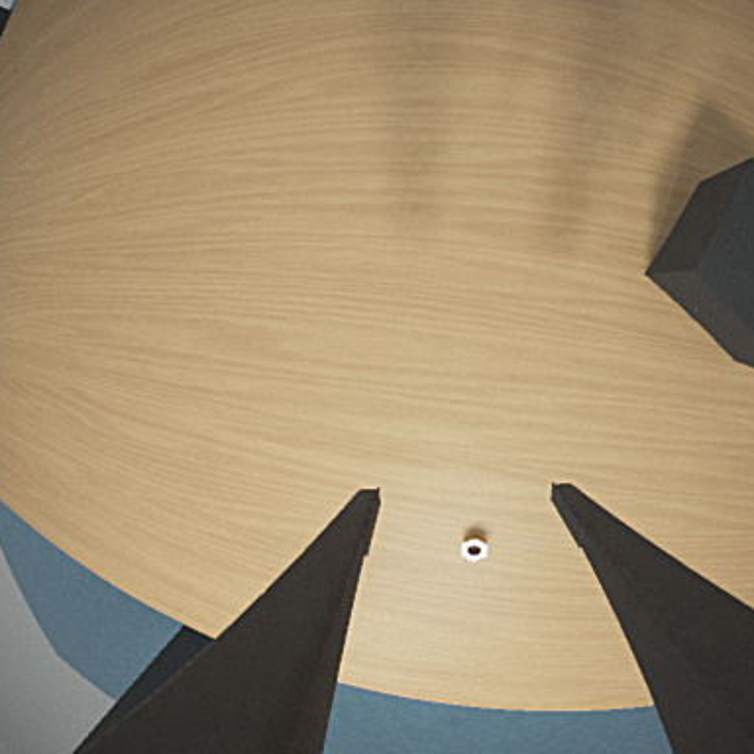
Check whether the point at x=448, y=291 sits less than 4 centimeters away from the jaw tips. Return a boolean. false
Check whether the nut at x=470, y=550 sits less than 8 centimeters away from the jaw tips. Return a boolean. false
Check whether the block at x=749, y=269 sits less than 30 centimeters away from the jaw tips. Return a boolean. true
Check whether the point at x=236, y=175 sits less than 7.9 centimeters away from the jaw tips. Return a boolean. false
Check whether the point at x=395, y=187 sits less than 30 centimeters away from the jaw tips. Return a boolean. true
